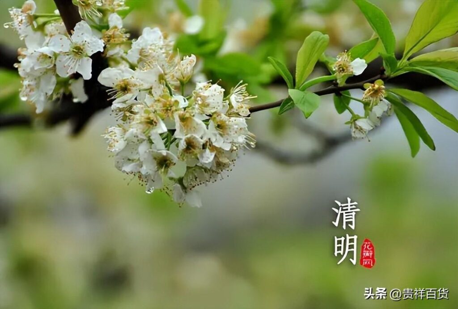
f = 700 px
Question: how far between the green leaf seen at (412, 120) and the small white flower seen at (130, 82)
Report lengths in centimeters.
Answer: about 10.8cm

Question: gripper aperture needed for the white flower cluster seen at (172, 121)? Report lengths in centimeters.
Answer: about 5.3cm

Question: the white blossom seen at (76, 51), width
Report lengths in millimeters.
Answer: about 21mm

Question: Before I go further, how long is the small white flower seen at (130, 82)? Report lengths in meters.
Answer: about 0.021m

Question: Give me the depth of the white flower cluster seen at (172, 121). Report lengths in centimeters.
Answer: about 24.1cm

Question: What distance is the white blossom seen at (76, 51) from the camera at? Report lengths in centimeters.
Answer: about 25.9cm

